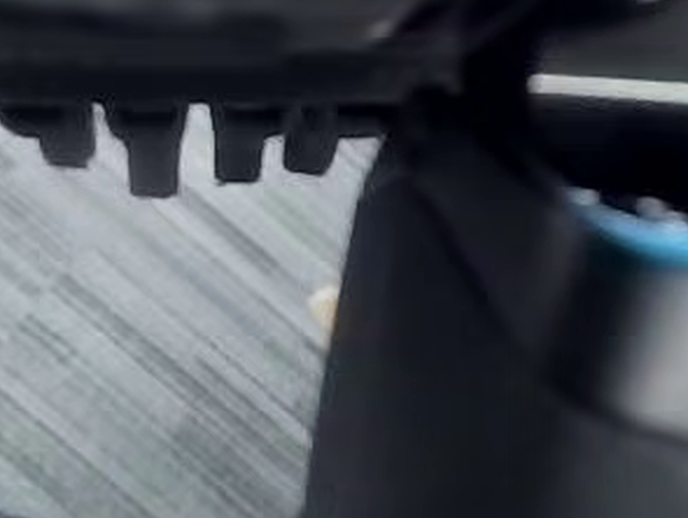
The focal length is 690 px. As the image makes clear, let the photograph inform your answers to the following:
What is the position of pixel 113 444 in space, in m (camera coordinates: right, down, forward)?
(-0.176, 0.143, 0.526)

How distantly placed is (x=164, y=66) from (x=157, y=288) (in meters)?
0.519

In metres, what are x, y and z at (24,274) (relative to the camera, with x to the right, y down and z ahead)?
(-0.248, 0.014, 0.514)

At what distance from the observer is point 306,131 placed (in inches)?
4.34

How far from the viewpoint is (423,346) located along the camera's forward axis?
64 mm

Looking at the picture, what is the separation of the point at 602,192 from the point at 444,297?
1.6 centimetres

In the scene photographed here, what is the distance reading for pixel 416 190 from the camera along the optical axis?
0.062 m

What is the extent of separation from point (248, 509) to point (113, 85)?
54.4 centimetres

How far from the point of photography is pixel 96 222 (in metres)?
0.547

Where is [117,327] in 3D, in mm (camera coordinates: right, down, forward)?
(-180, 57, 542)

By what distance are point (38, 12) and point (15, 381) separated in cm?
51.4

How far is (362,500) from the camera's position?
0.243 ft

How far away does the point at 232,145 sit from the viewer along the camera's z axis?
142 millimetres

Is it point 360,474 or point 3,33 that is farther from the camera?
point 360,474

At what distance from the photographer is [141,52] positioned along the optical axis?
5.9 centimetres

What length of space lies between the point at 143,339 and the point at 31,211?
0.137 meters

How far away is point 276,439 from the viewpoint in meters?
0.587

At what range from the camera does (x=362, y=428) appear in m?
0.073
